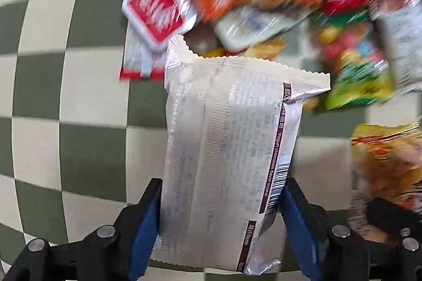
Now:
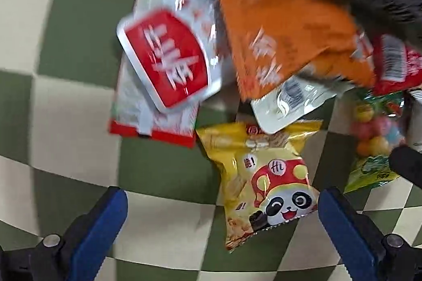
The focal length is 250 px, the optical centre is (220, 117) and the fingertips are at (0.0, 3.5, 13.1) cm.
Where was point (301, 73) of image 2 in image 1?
[256, 4]
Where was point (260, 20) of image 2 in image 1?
out of view
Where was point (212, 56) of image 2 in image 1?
[186, 4]
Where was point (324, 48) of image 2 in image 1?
out of view
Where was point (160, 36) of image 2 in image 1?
out of view
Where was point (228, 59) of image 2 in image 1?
[195, 4]
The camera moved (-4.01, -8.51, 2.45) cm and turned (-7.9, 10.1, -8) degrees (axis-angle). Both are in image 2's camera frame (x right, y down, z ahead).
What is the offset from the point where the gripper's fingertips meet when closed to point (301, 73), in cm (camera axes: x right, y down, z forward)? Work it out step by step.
Same point in image 1: (256, 4)
Lens distortion: too large to triangulate
Depth by eye ≈ 15.2 cm
Right of the camera ≈ 5.2 cm
Down from the camera ≈ -2.8 cm
Offset = (right, down, depth) - fingertips = (5.2, -2.8, 15.2) - (0.0, 3.5, 13.1) = (5.2, -6.3, 2.1) cm
Between the fingers? no
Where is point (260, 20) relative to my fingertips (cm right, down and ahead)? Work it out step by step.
Same point in image 1: out of view, so can't triangulate
Depth by eye ≈ 13.4 cm
Right of the camera ≈ 2.3 cm
Down from the camera ≈ -5.6 cm
Offset = (right, down, depth) - fingertips = (2.3, -5.6, 13.4) - (0.0, 3.5, 13.1) = (2.3, -9.1, 0.3) cm
Between the fingers? no
